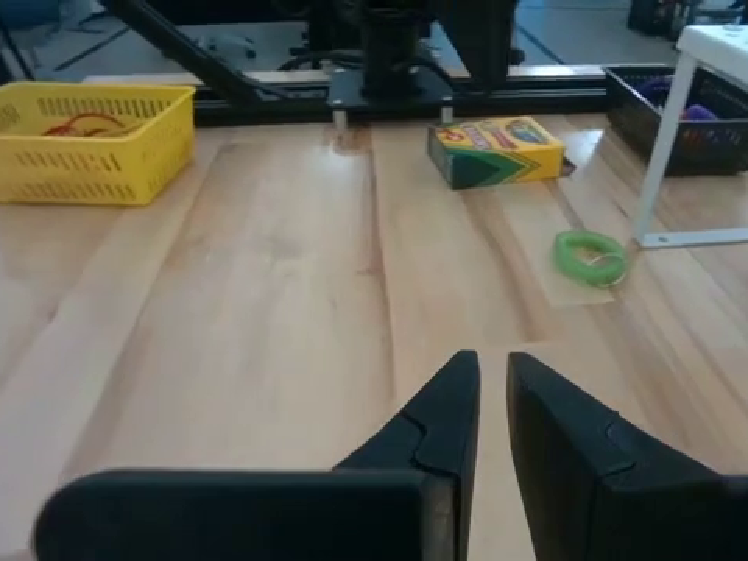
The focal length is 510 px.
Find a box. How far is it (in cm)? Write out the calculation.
Pixel: (493, 150)
Edge pixels: (430, 158), (561, 144)
Size in the image = √((561 - 430)² + (158 - 144)²) = 132 px
Physical size ≈ 11.0 cm
Depth = focal length × physical size / size in the image = 510 × 11.0 / 132 = 42.5 cm
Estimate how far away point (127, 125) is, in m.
0.426
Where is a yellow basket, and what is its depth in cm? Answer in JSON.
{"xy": [22, 165], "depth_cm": 34.3}
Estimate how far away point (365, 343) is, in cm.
26.7
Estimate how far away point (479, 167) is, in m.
0.401
